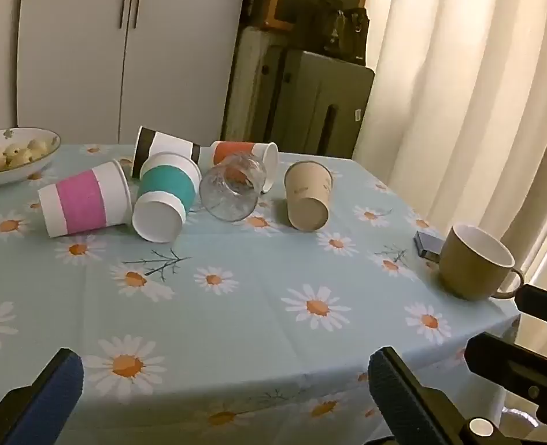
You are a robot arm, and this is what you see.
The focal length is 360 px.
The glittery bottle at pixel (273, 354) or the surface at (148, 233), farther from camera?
glittery bottle not visible
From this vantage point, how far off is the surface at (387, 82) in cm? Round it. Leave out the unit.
128
